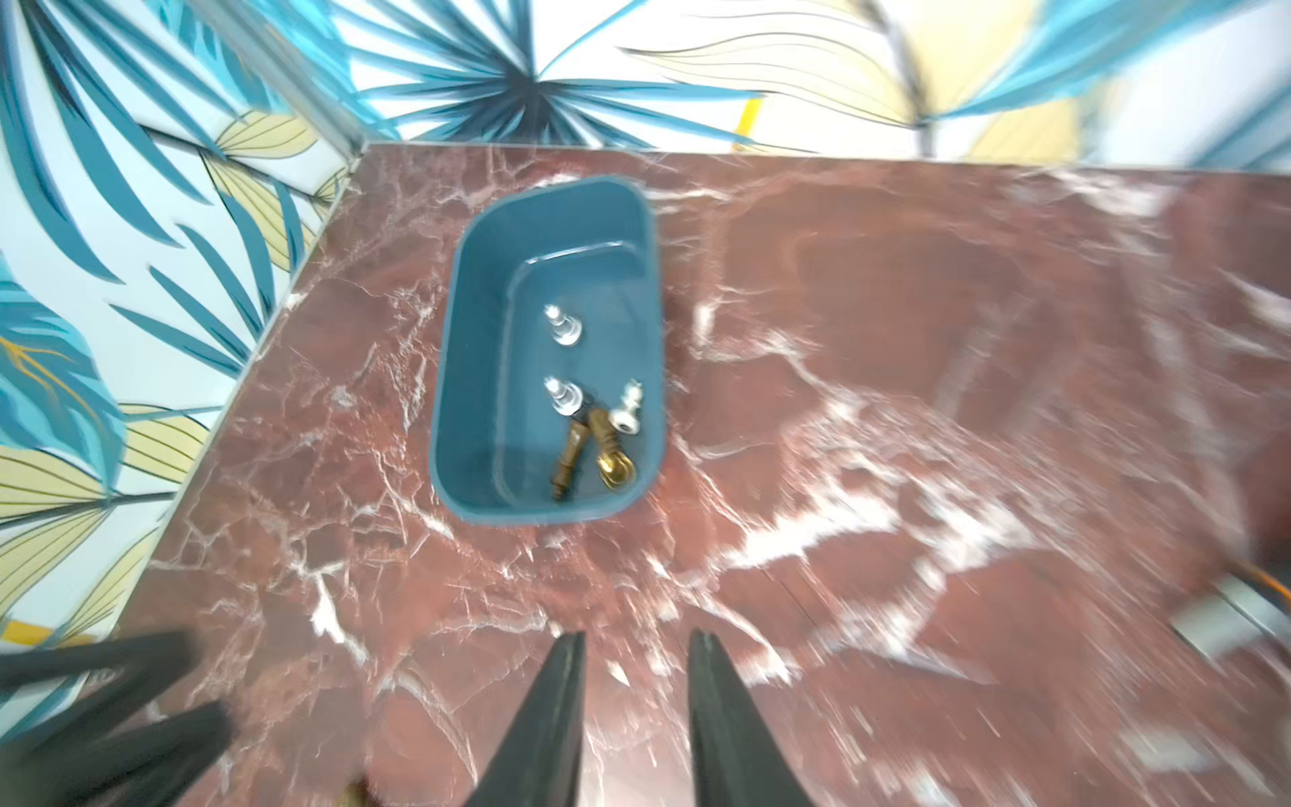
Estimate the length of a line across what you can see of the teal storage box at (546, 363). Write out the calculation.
True span ~ 25.3 cm
Edges: (544, 188), (549, 525)
Span in the image = sqrt((549 - 544)**2 + (525 - 188)**2) = 337 px
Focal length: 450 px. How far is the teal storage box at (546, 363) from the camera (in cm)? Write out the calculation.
Distance from the camera = focal length * true span / span in the image = 450 * 25.3 / 337 = 33.8 cm
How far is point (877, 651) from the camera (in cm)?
27.0
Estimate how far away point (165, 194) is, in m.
0.455
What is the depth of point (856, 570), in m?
0.286
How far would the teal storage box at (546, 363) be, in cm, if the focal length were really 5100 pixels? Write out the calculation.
Distance from the camera = focal length * true span / span in the image = 5100 * 25.3 / 337 = 382.9 cm
